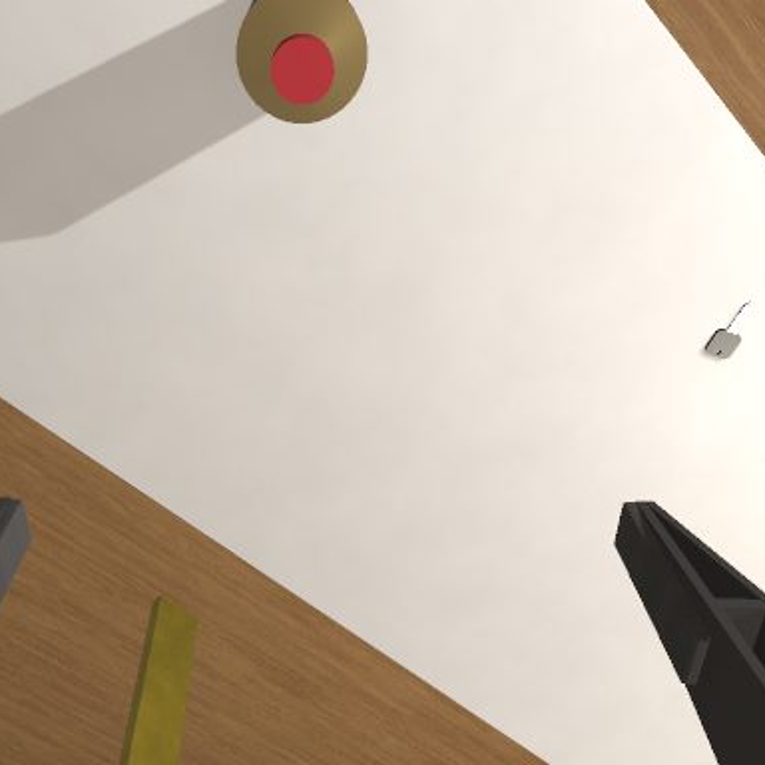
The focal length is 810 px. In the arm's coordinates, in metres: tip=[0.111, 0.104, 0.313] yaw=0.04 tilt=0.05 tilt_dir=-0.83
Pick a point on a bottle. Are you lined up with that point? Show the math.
Bottle: pixel (301, 56)
Spot straight below the gripper: (304, 110)
Offset right in the image ~ -0.001 m
Offset up in the image ~ 0.031 m
Image right, in the arm's axes = (cos(yaw), sin(yaw)) = (cos(0.04), sin(0.04)) = (0.999, 0.040)
Image up, in the arm's axes = (-sin(yaw), cos(yaw)) = (-0.040, 0.999)
Move = offset right * image right + offset up * image up = -0.001 * (0.999, 0.040) + 0.031 * (-0.040, 0.999) = (-0.002, 0.031) m
New position = tip + move = (0.111, 0.104) + (-0.002, 0.031) = (0.109, 0.135) m
Length of the move = sqrt((-0.002)**2 + 0.031**2) = 0.031 m
Lined up (within 0.02 m)? 0.031 >= 0.02, so no
